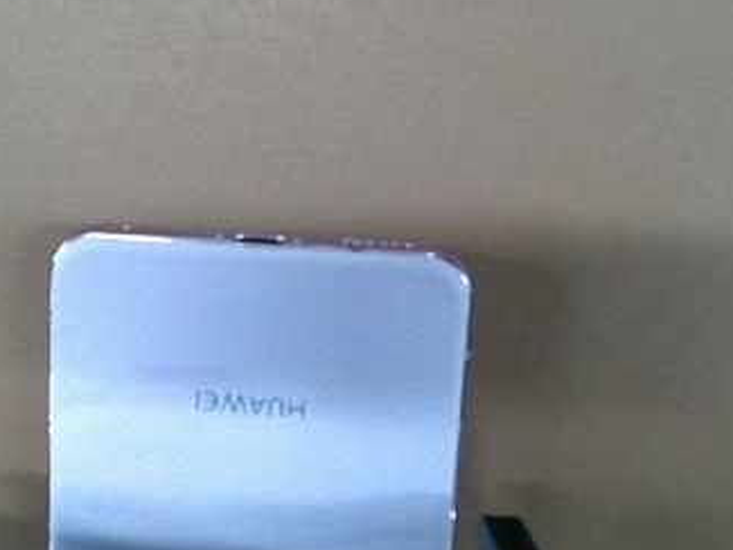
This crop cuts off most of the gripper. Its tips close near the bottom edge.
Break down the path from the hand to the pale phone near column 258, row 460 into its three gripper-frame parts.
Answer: 0.2 in right / 0.7 in up / 0.2 in back
